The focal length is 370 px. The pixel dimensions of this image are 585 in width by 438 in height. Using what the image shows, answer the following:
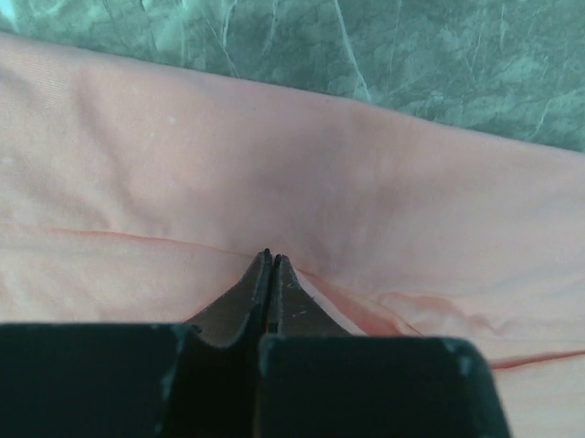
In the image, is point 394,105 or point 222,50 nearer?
point 222,50

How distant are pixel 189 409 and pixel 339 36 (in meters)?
0.14

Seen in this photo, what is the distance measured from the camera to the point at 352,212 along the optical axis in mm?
164

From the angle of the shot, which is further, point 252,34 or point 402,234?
point 402,234

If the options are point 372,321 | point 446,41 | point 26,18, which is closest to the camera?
point 26,18

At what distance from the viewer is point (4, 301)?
14.5 centimetres

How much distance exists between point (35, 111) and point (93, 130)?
1.9cm

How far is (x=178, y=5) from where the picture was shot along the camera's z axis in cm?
13.0

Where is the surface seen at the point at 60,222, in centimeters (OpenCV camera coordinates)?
(-8.7, 0.1, 13.7)

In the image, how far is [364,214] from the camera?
0.17m

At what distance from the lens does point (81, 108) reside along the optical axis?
128 millimetres

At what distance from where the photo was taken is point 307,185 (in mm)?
156

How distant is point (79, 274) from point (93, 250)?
1.3cm

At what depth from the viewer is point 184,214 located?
0.15 meters

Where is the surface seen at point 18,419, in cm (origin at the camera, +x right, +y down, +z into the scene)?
(-2.2, 1.6, 2.9)

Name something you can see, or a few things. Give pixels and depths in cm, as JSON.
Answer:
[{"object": "pink cloth", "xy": [301, 169], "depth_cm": 15.4}]

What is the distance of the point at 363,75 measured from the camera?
15.3cm

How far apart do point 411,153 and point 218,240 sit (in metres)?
0.09
